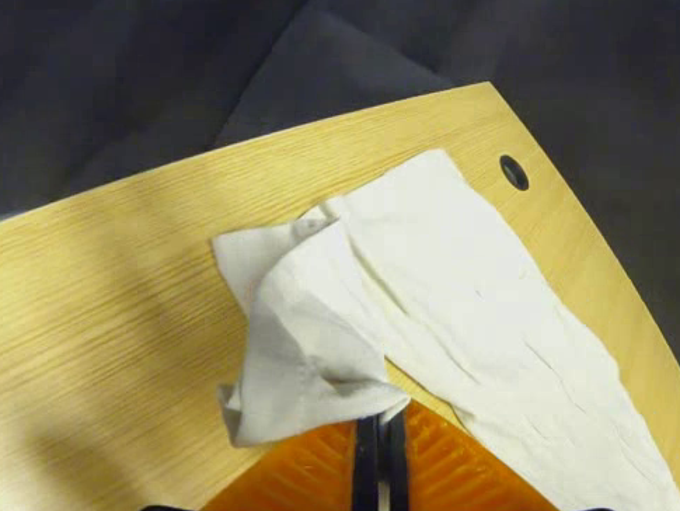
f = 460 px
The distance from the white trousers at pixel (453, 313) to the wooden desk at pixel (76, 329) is 28 cm.
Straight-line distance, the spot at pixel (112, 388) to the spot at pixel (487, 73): 73 cm.
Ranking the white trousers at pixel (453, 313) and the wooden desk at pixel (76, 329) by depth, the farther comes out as the white trousers.
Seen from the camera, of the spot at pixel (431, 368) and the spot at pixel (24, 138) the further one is the spot at pixel (24, 138).
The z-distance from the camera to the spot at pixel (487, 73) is 67 cm.
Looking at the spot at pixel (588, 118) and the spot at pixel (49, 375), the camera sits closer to the spot at pixel (49, 375).
